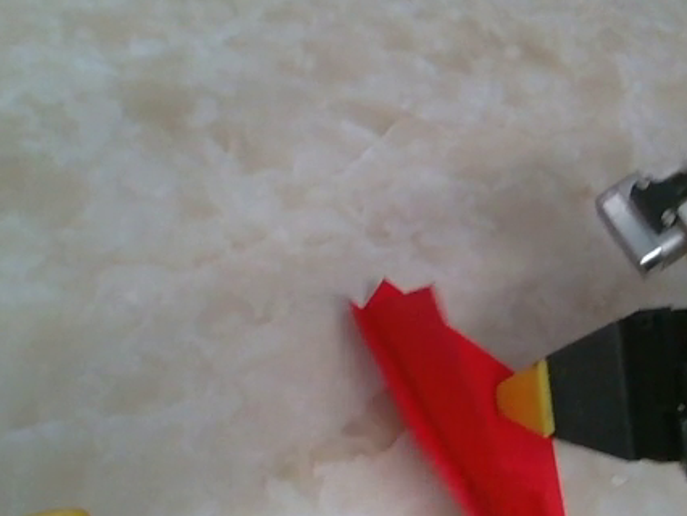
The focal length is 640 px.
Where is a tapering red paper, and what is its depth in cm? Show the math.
Pixel: (495, 466)
Edges: (459, 505), (554, 450)
Span in the image = sqrt((554 - 459)^2 + (505 - 450)^2) = 110 px
Real span ≈ 5.1 cm
Distance = focal length * real span / span in the image = 640 * 5.1 / 110 = 29.7 cm
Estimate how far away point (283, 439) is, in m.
0.290
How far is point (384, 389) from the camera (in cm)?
31.6
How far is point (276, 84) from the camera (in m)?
0.388
